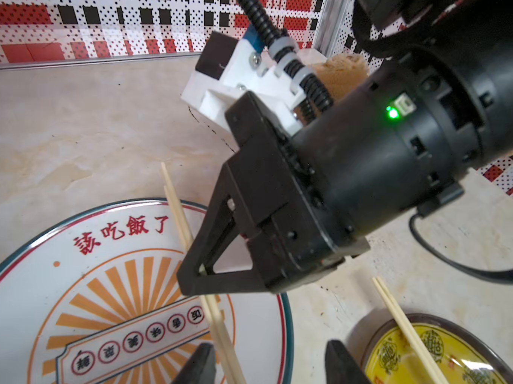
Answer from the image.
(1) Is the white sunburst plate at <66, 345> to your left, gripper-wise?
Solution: yes
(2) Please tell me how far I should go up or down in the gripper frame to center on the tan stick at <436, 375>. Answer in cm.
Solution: 9.1 down
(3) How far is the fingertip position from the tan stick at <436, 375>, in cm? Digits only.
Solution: 15.8
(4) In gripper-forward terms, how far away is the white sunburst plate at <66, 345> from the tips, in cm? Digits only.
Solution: 4.6
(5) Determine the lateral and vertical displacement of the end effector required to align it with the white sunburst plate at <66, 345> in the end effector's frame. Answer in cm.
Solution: 13.0 left, 5.7 down
